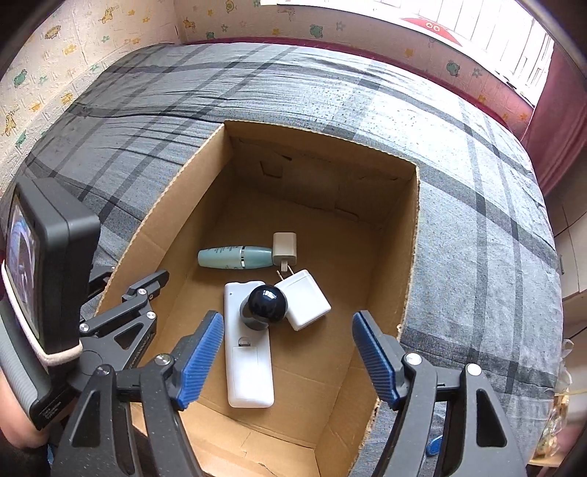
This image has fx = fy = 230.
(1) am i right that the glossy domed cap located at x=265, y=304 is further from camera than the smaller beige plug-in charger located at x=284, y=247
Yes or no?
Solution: no
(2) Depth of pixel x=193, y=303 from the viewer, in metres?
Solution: 0.245 metres
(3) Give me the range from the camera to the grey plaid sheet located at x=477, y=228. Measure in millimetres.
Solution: 292 millimetres
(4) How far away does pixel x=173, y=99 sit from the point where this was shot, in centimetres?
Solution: 44.9 centimetres
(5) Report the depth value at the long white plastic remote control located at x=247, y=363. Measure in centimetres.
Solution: 20.0 centimetres
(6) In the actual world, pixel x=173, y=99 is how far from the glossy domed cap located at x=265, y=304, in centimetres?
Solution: 61.1 centimetres
